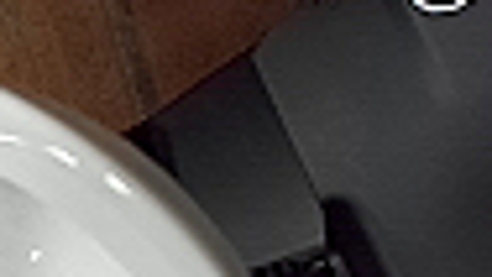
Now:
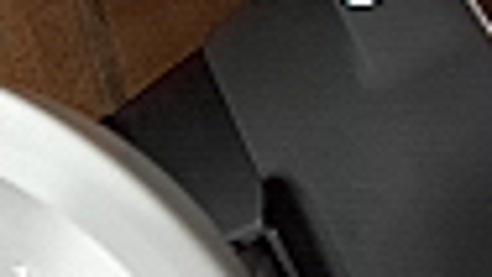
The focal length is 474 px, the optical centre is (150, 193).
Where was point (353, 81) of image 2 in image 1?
[427, 95]
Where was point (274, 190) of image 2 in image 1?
[335, 213]
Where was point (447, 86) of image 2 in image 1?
out of view
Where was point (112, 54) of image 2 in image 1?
[140, 49]
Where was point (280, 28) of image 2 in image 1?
[342, 35]
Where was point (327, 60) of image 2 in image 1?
[397, 71]
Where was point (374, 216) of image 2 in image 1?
[450, 244]
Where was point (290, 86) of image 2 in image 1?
[354, 99]
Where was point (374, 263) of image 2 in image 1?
out of view
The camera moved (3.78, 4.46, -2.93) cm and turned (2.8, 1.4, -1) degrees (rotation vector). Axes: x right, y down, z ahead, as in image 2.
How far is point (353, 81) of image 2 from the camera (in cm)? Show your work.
In image 1: (427, 95)
Lens distortion: small
Without the rotation = (427, 95) rotated by (-2.8, -1.4, 1) degrees = (411, 125)
Disparity in x = 411 - 353 = 58 px
Pixels from centre = 411 - 150 = 261 px
Depth = (focal length × move right - pixels from centre × move ahead) / disparity = (474 × 3.78 - 261 × (-2.93)) / 58 = (1791.72 - (-764.73)) / 58 = 2556.45 / 58 = 44.1 cm
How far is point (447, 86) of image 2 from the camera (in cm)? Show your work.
In image 1: out of view, so can't triangulate
Depth by eye ≈ 39.2 cm
